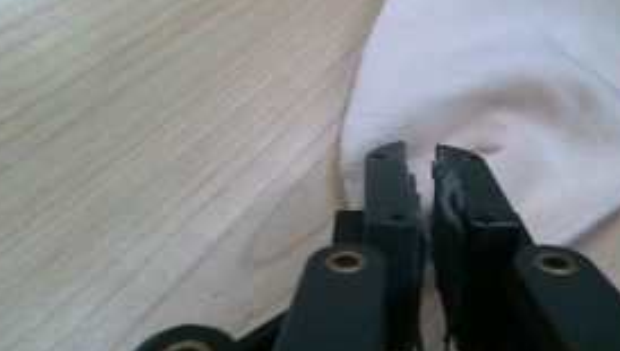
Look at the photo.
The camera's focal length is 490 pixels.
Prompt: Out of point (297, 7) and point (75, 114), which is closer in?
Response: That's point (75, 114).

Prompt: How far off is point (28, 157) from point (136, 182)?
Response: I get 2 centimetres.

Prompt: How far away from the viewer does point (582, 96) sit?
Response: It's about 12 centimetres away.

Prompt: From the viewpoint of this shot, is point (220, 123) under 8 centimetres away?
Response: No

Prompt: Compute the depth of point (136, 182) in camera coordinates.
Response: 11 centimetres.

